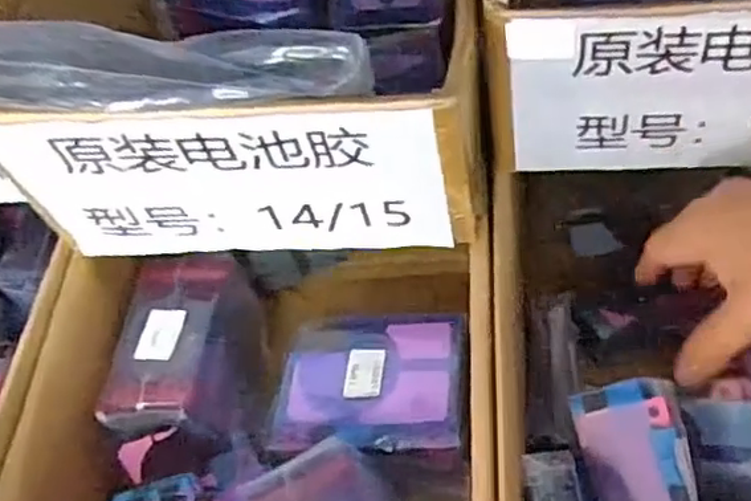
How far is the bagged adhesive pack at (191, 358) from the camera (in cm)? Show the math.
Edge pixels: (208, 254), (208, 437)
Physical span ~ 10.4 cm
Span in the image = 437 - 254 = 183 px
Focal length ~ 760 px
Depth = focal length * physical span / span in the image = 760 * 10.4 / 183 = 43.2 cm
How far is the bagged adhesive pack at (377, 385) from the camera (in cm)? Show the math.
Edge pixels: (279, 385), (464, 384)
Physical span ~ 10.3 cm
Span in the image = sqrt((464 - 279)**2 + (385 - 384)**2) = 185 px
Depth = focal length * physical span / span in the image = 760 * 10.3 / 185 = 42.3 cm
